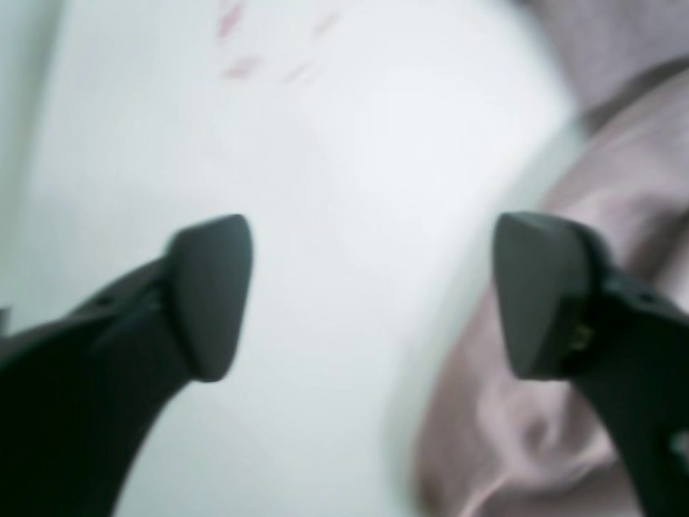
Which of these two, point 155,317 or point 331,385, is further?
point 331,385

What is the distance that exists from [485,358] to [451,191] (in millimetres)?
114

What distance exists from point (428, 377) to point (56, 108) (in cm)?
38.2

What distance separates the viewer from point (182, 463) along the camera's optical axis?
0.955 ft

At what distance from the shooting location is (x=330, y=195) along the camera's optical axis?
11.30 inches

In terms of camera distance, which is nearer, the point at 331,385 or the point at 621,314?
the point at 621,314

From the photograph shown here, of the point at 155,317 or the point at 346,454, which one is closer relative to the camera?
the point at 155,317

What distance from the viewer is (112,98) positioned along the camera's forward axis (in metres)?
0.35

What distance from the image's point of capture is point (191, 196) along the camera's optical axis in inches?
12.52

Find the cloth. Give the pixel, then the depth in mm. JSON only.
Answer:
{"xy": [670, 179], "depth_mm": 214}

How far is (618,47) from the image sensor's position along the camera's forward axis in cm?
23.6

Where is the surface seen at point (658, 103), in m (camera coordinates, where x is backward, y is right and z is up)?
(-0.222, 0.195, 0.097)

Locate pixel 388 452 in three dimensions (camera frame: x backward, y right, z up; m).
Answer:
(-0.256, 0.030, -0.129)

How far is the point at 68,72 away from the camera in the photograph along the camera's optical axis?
0.36 metres

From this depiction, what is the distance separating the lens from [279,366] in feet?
0.92

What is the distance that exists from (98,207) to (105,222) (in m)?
0.01

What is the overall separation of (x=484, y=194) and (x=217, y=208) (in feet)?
0.65

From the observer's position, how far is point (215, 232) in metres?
0.09
